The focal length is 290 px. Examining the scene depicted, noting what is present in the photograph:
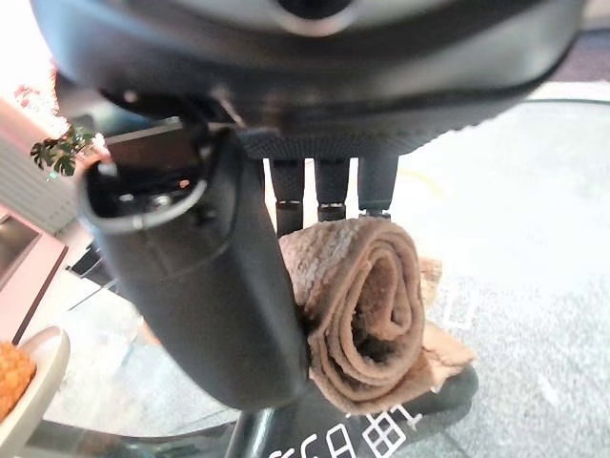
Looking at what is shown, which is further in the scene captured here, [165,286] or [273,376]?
[273,376]

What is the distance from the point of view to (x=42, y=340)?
0.381 m

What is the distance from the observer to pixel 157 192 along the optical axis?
2.40 inches

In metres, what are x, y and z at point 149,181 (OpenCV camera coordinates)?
(-0.033, -0.012, 0.061)

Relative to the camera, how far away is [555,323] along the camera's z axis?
43.2cm

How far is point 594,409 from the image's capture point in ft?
1.188

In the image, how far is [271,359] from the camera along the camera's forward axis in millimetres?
81

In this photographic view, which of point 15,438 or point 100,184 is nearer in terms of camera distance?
point 100,184

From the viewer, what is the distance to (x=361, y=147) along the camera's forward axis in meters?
0.075

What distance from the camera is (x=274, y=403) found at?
0.285 feet

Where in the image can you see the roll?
[367, 310]

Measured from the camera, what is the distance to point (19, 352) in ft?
1.117

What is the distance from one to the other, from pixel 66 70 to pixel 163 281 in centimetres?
4.1

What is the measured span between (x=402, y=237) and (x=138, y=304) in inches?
2.86

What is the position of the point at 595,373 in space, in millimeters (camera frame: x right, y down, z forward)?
(381, 178, 378)

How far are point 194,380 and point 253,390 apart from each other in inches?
0.65

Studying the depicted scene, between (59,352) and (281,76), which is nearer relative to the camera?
(281,76)

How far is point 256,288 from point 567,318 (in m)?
0.545
